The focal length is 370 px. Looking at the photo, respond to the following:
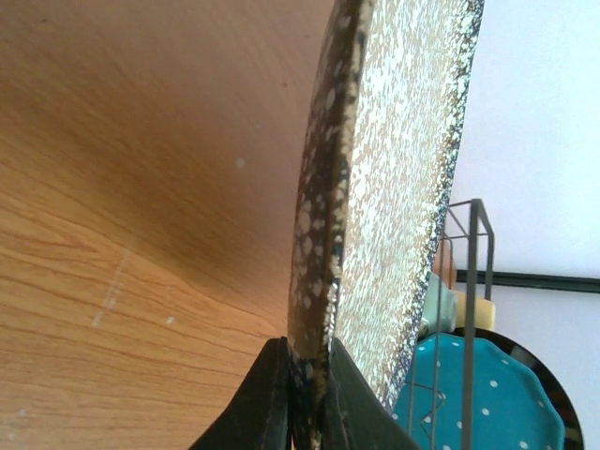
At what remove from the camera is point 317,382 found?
0.228 feet

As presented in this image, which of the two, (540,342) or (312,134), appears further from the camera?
(540,342)

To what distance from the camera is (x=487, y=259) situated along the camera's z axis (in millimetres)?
878

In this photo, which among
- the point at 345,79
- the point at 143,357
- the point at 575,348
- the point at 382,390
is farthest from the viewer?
the point at 575,348

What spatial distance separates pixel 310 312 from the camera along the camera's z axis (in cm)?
6.7

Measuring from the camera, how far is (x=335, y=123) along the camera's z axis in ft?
0.21

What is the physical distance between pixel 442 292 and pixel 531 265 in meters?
0.57

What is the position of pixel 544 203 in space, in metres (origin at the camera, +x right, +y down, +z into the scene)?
(0.451, -0.040, 0.662)

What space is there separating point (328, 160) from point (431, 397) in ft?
1.49

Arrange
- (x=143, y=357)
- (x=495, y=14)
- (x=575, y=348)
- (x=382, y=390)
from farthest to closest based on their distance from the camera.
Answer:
(x=575, y=348)
(x=495, y=14)
(x=382, y=390)
(x=143, y=357)

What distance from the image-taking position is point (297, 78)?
30.1 centimetres

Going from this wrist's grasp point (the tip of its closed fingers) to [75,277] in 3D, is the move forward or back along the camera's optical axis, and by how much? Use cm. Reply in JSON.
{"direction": "forward", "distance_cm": 5.8}

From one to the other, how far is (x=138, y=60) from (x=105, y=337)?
0.434ft

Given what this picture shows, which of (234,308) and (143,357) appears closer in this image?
(143,357)

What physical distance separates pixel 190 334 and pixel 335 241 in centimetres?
16.8

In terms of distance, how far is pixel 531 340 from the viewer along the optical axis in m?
0.91

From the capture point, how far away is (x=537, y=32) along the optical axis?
1.320 feet

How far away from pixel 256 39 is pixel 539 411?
0.46m

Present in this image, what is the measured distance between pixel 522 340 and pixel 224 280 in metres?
0.95

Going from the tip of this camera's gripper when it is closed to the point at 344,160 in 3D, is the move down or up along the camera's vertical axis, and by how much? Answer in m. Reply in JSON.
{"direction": "up", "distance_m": 0.046}

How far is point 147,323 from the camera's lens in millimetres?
183

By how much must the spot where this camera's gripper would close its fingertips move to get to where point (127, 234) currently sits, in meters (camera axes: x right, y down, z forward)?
(-0.082, -0.031, 0.078)

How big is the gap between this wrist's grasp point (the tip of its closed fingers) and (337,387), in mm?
31

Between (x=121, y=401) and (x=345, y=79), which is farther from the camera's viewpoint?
(x=121, y=401)

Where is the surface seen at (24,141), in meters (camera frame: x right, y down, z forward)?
(-0.103, -0.032, 0.138)

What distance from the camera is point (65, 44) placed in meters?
0.15

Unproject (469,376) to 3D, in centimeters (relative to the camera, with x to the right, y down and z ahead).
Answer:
(18.0, 15.7, 37.9)
